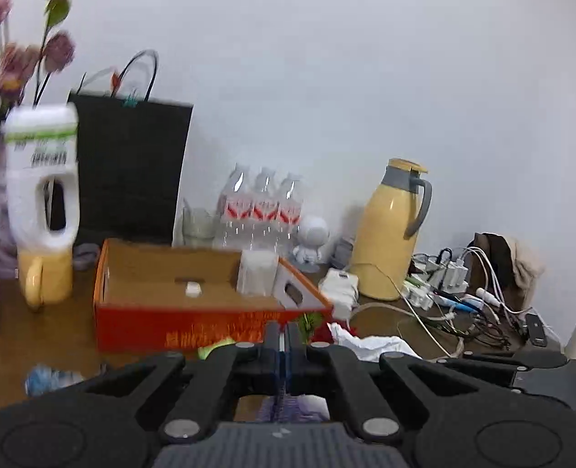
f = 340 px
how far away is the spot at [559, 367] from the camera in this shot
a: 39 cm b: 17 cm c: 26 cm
b
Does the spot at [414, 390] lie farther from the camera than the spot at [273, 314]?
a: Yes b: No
b
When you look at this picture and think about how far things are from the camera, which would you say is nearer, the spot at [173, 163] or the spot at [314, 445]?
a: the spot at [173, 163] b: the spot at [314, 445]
b
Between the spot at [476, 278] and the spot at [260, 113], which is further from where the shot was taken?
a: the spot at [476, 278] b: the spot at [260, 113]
a
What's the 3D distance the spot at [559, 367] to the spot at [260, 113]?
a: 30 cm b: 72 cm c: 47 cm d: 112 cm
b
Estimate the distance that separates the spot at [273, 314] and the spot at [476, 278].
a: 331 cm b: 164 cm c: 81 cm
c
